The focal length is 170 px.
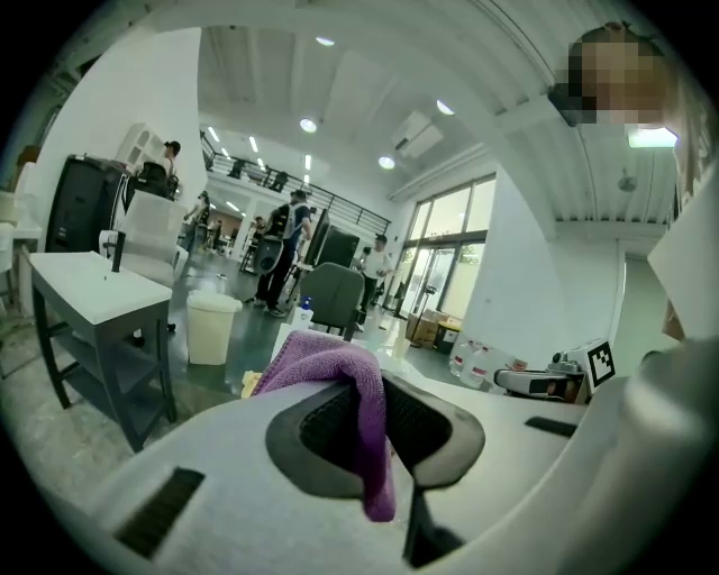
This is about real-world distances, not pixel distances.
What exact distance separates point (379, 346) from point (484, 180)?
201.91 inches

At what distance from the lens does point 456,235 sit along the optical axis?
3996 mm

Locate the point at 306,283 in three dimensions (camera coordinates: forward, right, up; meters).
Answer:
(1.043, -0.380, 0.019)

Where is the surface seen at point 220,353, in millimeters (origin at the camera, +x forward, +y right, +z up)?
(812, -886, -408)

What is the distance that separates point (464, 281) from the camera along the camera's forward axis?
3.578 meters

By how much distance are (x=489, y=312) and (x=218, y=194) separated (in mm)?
9044

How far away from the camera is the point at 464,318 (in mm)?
2972

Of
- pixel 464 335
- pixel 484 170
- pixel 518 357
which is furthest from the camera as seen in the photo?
pixel 484 170

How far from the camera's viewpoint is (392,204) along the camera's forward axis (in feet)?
22.380

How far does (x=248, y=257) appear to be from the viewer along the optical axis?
4153 mm

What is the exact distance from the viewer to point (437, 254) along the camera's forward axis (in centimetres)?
456.8

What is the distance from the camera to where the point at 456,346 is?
2833 millimetres

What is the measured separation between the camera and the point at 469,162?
352.7 cm

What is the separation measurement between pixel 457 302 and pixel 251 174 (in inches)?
318.35

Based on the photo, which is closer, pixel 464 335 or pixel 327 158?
pixel 464 335

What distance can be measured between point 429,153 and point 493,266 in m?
4.292

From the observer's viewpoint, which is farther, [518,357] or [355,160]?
[355,160]

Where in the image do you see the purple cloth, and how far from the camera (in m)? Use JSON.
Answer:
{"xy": [319, 361], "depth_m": 0.093}
